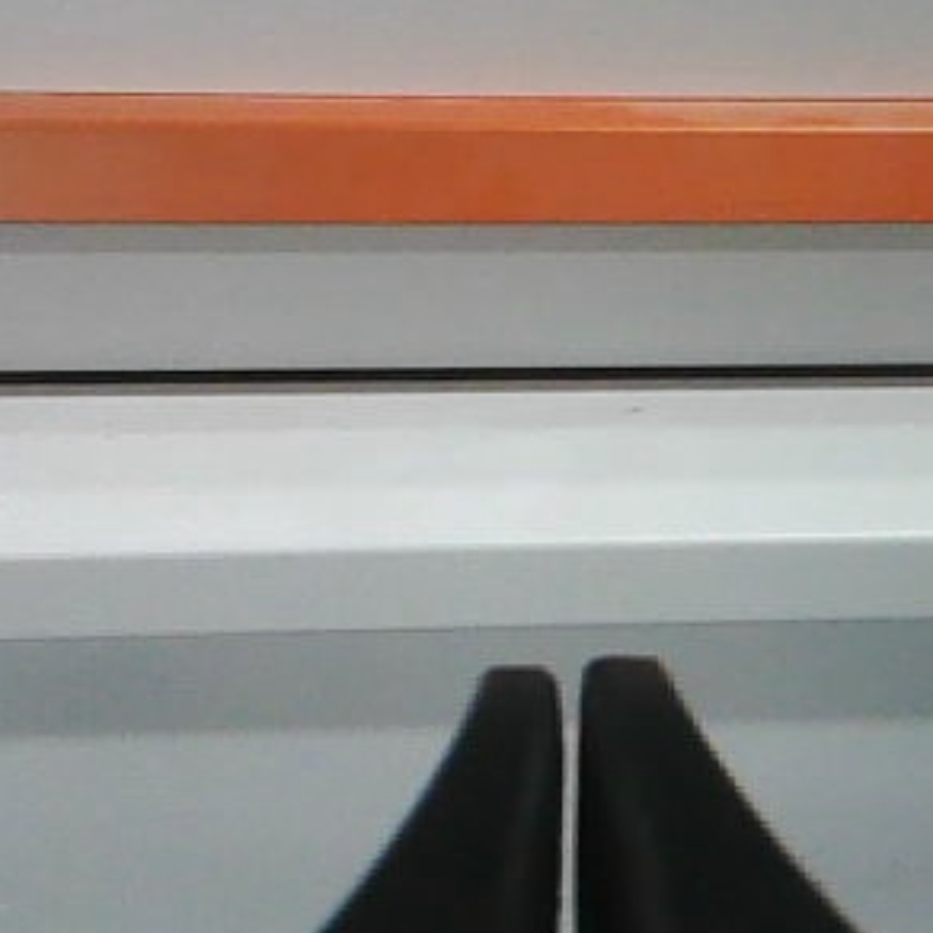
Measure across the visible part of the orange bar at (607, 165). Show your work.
Actual size: about 2.6 cm
Endpoints: (607, 100), (607, 222)
Size in pixels = 222 - 100 = 122 px
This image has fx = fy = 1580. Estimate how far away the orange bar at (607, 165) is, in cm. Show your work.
Distance = focal length * actual size / size in pixels = 1580 * 2.6 / 122 = 33.7 cm
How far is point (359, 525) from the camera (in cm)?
30.9
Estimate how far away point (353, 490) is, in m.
0.32
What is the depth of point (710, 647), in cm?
33.1
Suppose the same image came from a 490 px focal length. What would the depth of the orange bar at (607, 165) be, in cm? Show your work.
Distance = focal length * actual size / size in pixels = 490 * 2.6 / 122 = 10.4 cm
